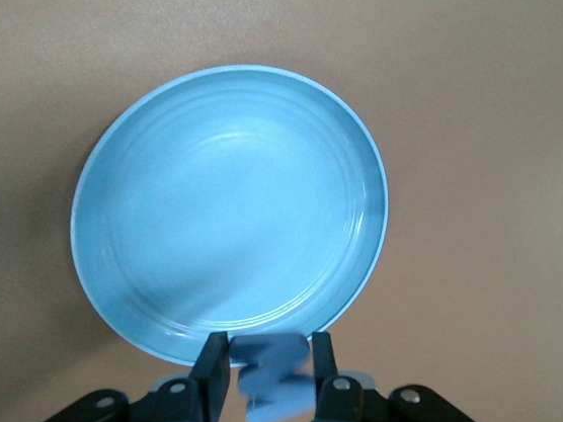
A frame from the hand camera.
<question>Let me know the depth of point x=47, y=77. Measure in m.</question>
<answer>Roughly 0.209m</answer>
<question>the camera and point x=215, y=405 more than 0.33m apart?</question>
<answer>No</answer>
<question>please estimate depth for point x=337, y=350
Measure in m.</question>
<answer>Roughly 0.331m</answer>
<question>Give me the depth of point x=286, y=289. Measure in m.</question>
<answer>Roughly 0.287m</answer>
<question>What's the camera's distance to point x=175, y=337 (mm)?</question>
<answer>Roughly 261mm</answer>
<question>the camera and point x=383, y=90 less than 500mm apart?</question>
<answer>Yes</answer>
